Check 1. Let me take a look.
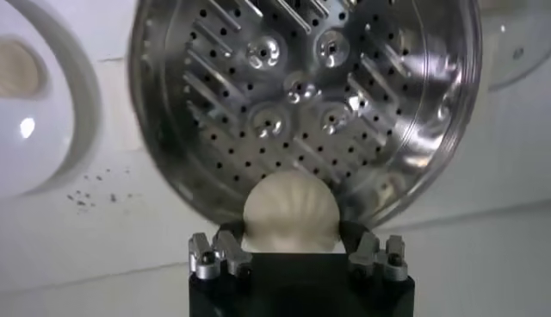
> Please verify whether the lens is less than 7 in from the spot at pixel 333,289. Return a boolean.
True
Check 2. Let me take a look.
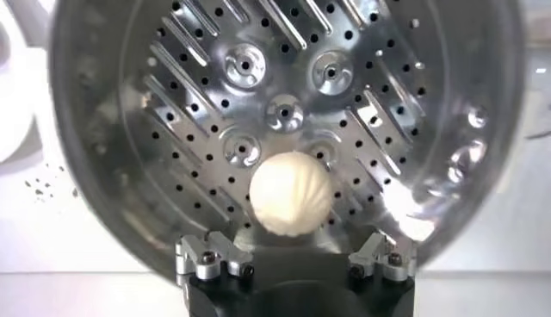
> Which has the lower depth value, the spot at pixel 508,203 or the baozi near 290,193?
The baozi near 290,193.
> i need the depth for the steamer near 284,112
9.9 in.
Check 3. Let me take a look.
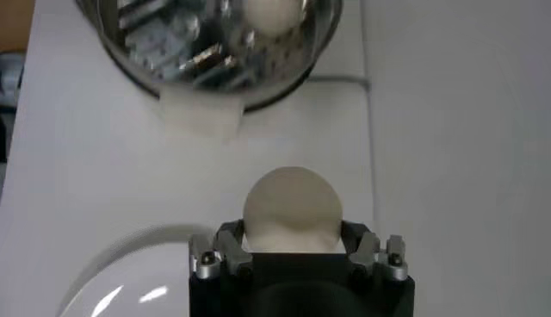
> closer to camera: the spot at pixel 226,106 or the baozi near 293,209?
The baozi near 293,209.
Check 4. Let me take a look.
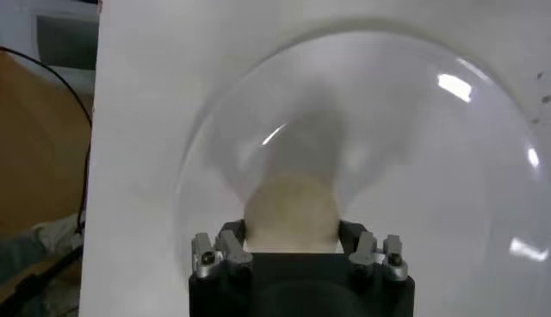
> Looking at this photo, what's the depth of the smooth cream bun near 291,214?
8.8 in.
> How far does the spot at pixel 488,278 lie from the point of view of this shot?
10.4 in.
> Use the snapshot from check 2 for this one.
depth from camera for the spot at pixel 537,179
17.6 in.
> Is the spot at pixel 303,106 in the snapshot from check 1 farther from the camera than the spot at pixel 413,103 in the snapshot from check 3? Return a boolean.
False
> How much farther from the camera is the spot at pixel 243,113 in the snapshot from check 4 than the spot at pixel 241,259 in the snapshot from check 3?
3.3 in.
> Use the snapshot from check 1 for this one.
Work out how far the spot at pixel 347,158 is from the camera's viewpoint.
13.1 in.
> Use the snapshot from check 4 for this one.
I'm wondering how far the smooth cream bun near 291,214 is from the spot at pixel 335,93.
4.2 in.
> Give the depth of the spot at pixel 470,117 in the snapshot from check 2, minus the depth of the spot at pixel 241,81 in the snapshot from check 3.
-5.7 in.
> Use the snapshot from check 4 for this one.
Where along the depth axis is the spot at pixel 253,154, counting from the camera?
9.8 in.
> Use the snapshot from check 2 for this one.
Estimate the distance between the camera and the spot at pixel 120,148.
9.4 in.
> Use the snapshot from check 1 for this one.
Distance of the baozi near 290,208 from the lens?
9.0 in.
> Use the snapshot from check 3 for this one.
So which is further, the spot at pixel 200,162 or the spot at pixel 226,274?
The spot at pixel 200,162.
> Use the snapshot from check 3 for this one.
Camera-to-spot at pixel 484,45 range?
13.2 in.
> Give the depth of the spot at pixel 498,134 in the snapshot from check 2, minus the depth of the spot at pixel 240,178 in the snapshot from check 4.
-2.2 in.
